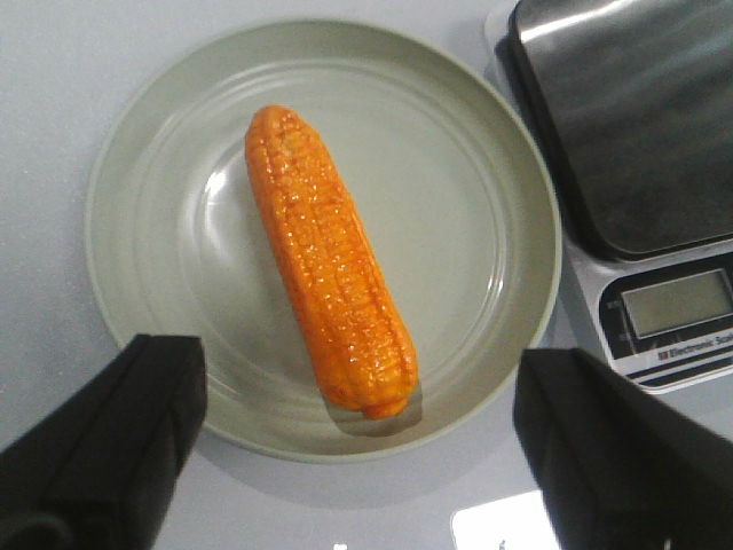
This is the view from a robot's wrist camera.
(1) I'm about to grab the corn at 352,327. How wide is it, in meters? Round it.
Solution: about 0.04 meters
